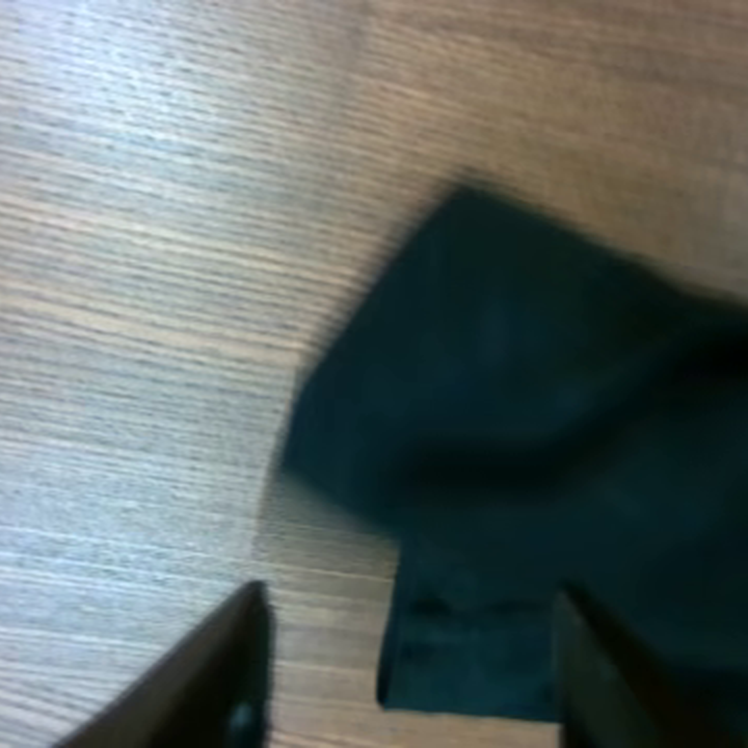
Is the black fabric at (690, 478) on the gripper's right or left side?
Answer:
right
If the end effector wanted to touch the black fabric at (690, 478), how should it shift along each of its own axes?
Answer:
right by 0.079 m, down by 0.040 m and forward by 0.090 m
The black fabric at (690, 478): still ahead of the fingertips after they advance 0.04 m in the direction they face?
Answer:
yes
